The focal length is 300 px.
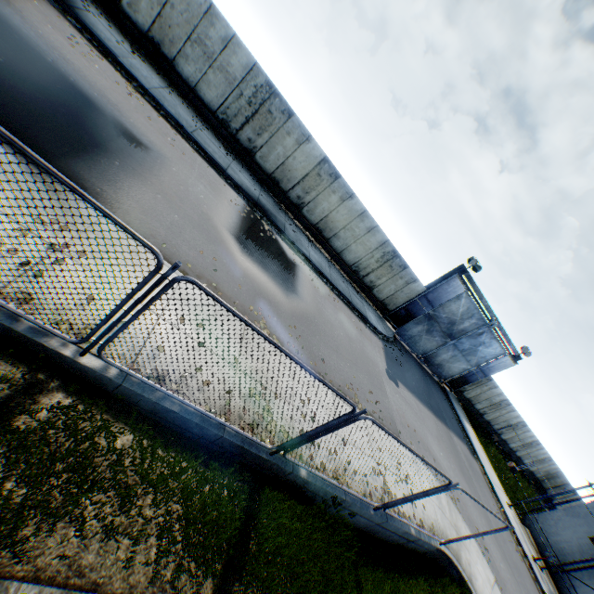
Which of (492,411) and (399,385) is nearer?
(399,385)

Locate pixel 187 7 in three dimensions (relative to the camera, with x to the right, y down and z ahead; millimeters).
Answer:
(-4360, -11461, 11773)

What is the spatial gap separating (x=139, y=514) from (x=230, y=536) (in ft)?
4.72

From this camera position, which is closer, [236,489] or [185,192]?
[236,489]

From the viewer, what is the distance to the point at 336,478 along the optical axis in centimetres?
689

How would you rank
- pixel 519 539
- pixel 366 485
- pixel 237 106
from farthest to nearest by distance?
pixel 519 539 > pixel 237 106 > pixel 366 485

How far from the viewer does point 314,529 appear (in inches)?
227

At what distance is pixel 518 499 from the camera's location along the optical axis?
74.9ft

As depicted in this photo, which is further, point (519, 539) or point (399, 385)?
point (519, 539)

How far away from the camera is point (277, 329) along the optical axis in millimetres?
9086

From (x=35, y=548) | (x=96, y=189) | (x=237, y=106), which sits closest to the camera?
(x=35, y=548)

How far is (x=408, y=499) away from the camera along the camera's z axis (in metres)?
7.12

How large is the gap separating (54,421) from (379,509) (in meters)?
7.36

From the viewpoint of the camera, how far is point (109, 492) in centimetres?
368

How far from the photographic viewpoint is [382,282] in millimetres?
19578

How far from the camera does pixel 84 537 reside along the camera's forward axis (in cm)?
318

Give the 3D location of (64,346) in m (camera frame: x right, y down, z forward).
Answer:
(-3.14, 0.67, 4.01)

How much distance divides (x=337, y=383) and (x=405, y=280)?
11.6m

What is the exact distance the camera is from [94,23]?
10391mm

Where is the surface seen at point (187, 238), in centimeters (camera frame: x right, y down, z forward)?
(-295, -156, 798)

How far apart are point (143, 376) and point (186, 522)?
2121 mm

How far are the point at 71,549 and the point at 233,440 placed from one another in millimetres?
2499

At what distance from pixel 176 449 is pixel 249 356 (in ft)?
8.47
